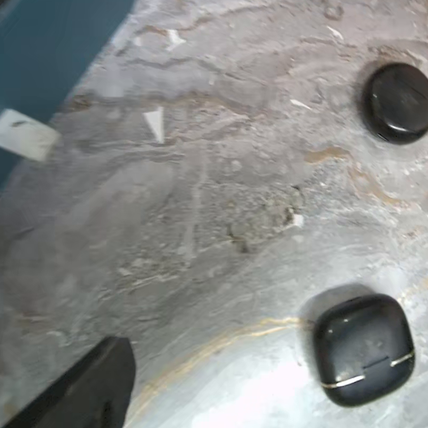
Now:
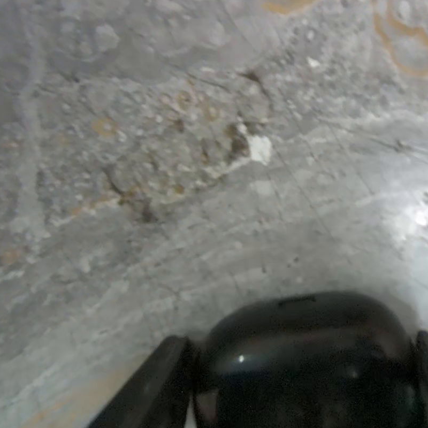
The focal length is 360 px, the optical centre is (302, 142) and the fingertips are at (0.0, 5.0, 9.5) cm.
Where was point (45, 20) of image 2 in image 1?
[210, 156]
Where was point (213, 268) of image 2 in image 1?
[272, 278]
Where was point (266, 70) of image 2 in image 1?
[303, 185]
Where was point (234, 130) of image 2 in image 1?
[287, 211]
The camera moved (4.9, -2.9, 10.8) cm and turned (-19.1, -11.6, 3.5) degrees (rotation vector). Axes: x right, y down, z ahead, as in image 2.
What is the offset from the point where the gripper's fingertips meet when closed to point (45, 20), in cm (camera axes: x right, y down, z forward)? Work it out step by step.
Same point in image 1: (210, 156)
Lens distortion: small
Without the rotation = (210, 156) rotated by (19.1, 11.6, -3.5) degrees = (281, 37)
Parallax in x = 281 - 45 = 236 px
Pixels from centre = 281 - 302 = -21 px
Depth = (focal length * move right - pixels from centre * move ahead) / parallax = (360 * 4.9 - (-21) * 10.8) / 236 = (1764 - (-226.8)) / 236 = 1990.8 / 236 = 8.4 cm
Right of the camera ≈ -6.0 cm
Down from the camera ≈ -2.7 cm
Offset = (right, down, depth) - fingertips = (-6.0, -2.7, 8.4) - (0.0, 5.0, 9.5) = (-6.0, -7.7, -1.1) cm
Between the fingers? no
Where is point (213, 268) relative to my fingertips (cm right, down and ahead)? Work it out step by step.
Same point in image 1: (272, 278)
Lens distortion: small
Without the rotation = (272, 278) rotated by (19.1, 11.6, -3.5) degrees = (350, 151)
Parallax in x = 350 - 213 = 137 px
Pixels from centre = 350 - 302 = 48 px
Depth = (focal length * move right - pixels from centre * move ahead) / parallax = (360 * 4.9 - 48 * 10.8) / 137 = (1764 - 518.4) / 137 = 1245.6 / 137 = 9.1 cm
Right of the camera ≈ -2.2 cm
Down from the camera ≈ 3.0 cm
Offset = (right, down, depth) - fingertips = (-2.2, 3.0, 9.1) - (0.0, 5.0, 9.5) = (-2.2, -2.0, -0.4) cm
Between the fingers? no
